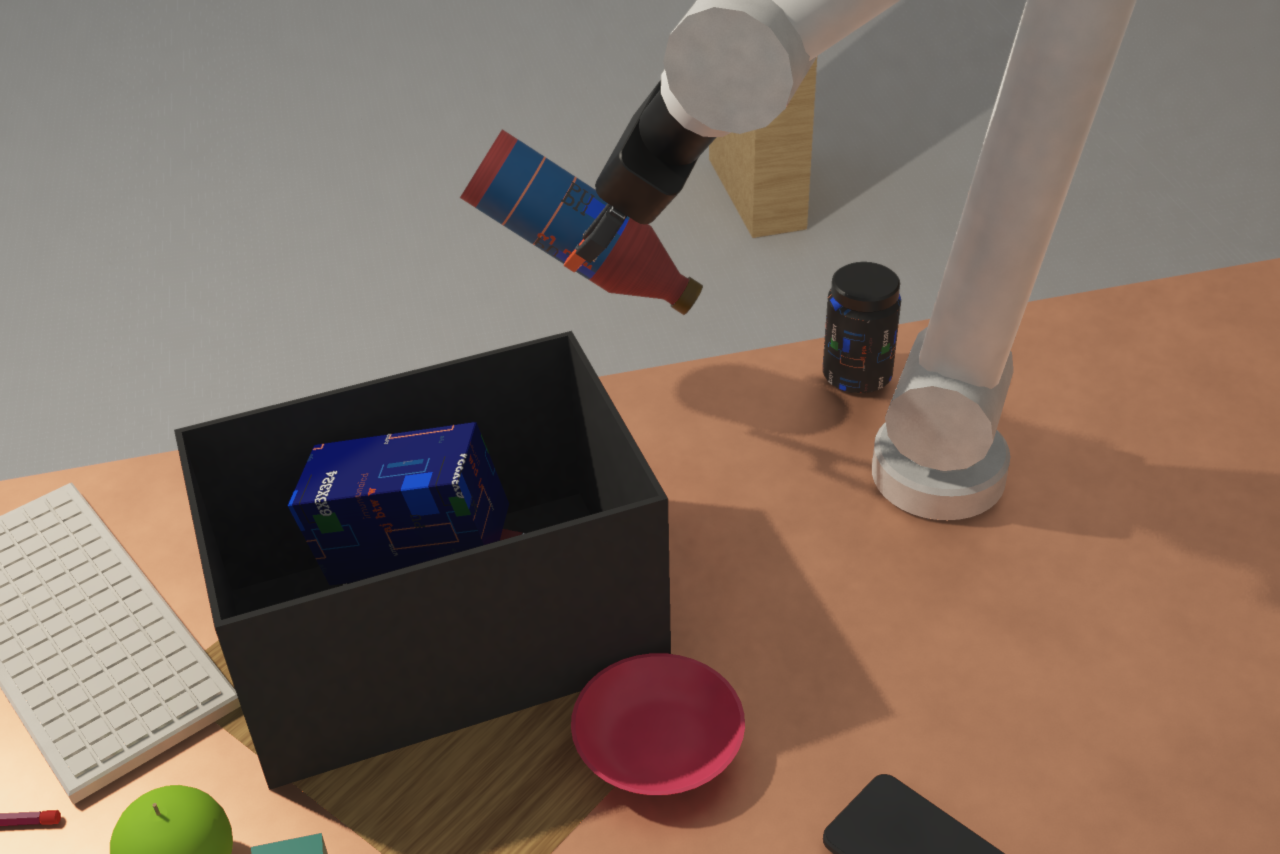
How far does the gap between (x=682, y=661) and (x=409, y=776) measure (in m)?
0.209

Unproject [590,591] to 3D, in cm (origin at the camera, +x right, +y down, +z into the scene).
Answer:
(-3.4, 11.3, 98.2)

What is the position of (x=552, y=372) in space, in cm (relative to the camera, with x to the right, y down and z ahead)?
(-6.8, -4.2, 110.7)

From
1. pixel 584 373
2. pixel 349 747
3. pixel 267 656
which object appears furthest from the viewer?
pixel 584 373

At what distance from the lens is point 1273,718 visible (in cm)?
101.2

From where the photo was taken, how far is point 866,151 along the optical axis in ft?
11.231

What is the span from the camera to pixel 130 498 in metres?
1.215

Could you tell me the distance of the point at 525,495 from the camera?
1178 mm

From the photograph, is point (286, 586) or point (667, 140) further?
point (286, 586)

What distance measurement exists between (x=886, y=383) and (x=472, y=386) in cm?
40.5

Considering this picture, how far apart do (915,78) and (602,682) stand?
297.2cm

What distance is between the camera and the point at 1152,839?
0.942 m

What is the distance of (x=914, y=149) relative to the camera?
3.424 meters

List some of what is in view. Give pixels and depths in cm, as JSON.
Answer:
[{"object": "box", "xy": [398, 501], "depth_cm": 98.6}, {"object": "bowl", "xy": [658, 724], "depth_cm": 101.7}]

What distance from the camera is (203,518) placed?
3.275 ft

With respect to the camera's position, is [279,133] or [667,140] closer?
[667,140]

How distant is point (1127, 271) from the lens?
9.923 feet

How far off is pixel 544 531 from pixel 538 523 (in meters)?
0.243
